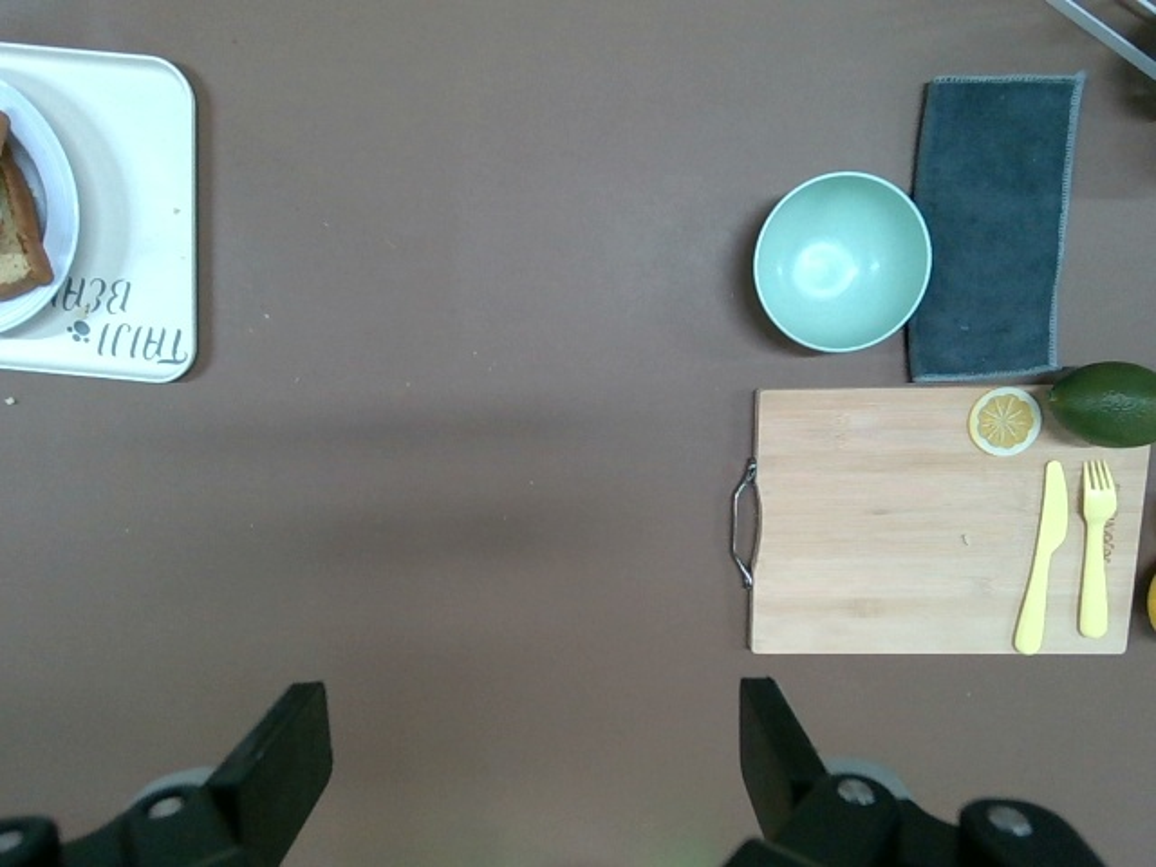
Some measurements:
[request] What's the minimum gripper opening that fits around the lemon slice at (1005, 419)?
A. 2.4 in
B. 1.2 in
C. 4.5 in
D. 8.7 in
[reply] A. 2.4 in
